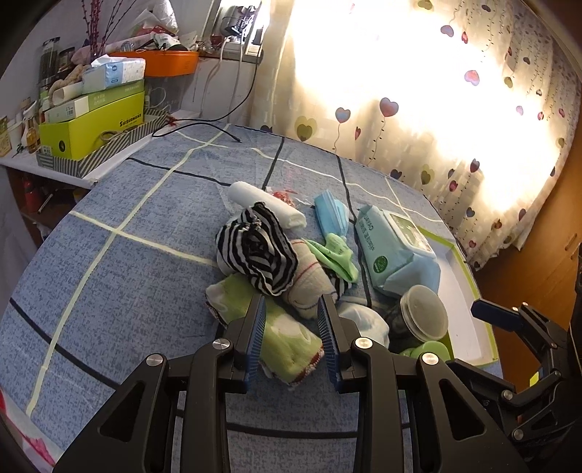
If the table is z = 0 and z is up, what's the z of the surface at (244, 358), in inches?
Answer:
4.6 inches.
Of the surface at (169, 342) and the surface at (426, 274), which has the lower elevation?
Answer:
The surface at (169, 342).
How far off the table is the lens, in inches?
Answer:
7.8 inches.
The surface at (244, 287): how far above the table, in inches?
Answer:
1.4 inches.
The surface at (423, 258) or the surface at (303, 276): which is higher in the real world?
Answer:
The surface at (423, 258).
